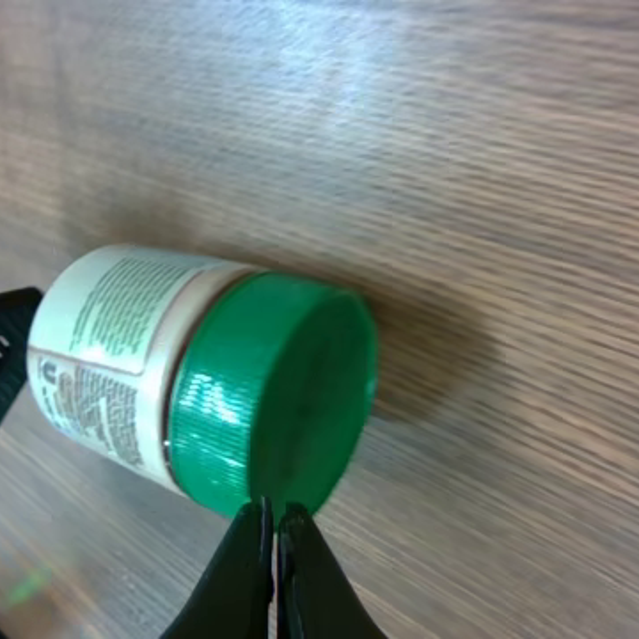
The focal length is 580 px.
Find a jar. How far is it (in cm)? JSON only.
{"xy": [201, 355], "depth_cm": 13.2}
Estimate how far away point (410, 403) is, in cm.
17.1
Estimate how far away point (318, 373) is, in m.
0.14
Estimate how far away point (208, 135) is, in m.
0.19
